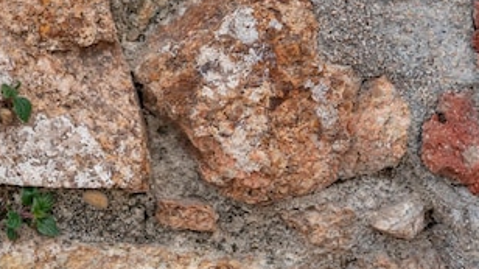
camera to the rough sandstone block at (45, 73) distance pls
Tell me briefly.
Answer: 959mm.
Need depth of the point at (280, 128) from the camera. Tell me briefly.
Answer: Estimated at 954mm.
Checking: how far is the red brick at (458, 143) from my camera right now? Answer in a sentence.
Answer: I'd estimate 954mm.
How far away does the point at (360, 244) sit from the point where this was shot? Tell me briefly.
Answer: Roughly 976mm from the viewpoint.
